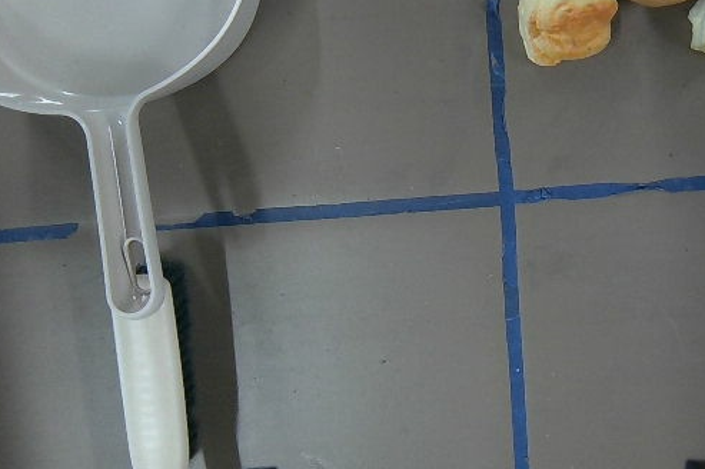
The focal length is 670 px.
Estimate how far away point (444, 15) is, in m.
0.446
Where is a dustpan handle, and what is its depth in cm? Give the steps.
Position in the image: (112, 132)
Edge pixels: (108, 110), (138, 318)
Size in pixels = √((138 - 108)² + (318 - 110)²) = 210 px
Real size ≈ 12.6 cm
Depth = focal length × real size / size in pixels = 670 × 12.6 / 210 = 40.2 cm
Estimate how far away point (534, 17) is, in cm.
40.7
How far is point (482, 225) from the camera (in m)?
0.460
